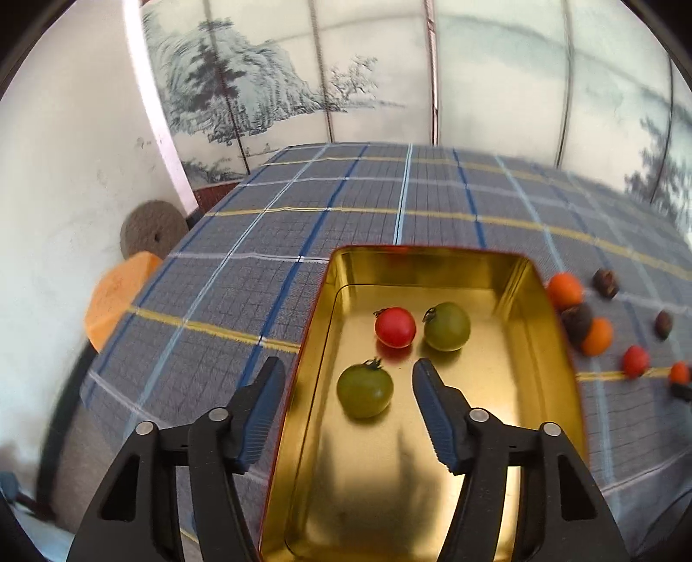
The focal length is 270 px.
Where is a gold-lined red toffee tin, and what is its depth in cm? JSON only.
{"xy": [433, 251], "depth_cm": 21.0}
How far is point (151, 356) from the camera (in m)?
0.22
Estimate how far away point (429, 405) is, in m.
0.09
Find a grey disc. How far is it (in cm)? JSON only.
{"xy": [152, 229], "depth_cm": 117.9}
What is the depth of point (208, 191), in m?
1.42
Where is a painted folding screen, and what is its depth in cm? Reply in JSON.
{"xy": [389, 87], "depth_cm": 74.0}
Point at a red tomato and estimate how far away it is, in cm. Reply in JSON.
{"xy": [395, 327], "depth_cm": 19.0}
